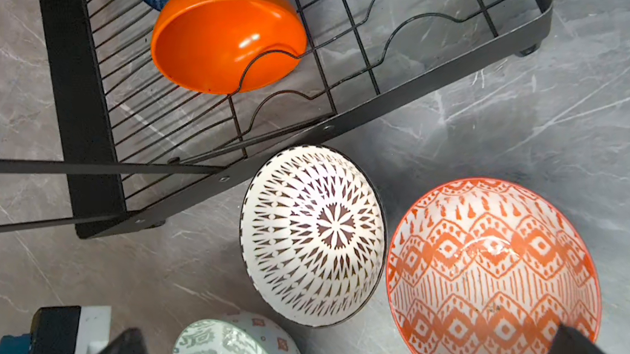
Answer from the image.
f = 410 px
Answer left or right: which side of the orange-and-white diamond bowl located at [489, 260] is the hand on in the photo? left
Answer right or left: where is the orange-and-white diamond bowl located at [489, 260] relative to the orange bowl located at [227, 46] in the photo? right
To get to the orange bowl located at [227, 46], does the orange-and-white diamond bowl located at [489, 260] need to travel up or down in the frame? up
